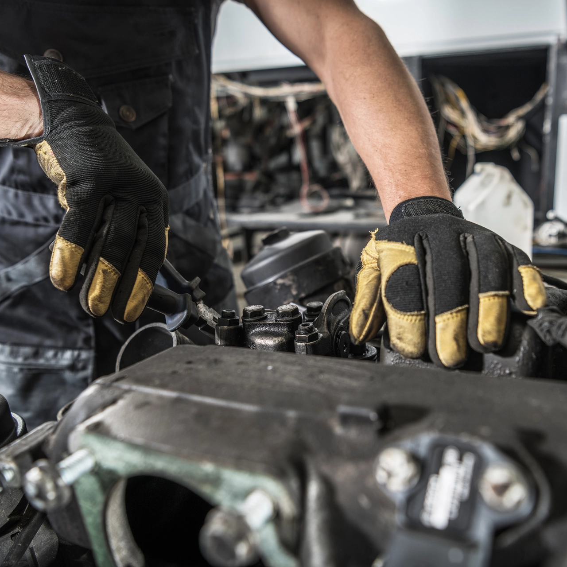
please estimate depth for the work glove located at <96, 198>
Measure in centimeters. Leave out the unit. 46.5
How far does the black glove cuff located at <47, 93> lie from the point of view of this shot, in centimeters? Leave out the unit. 52.1
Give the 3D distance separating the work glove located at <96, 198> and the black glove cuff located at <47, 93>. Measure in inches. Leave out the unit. 5.0
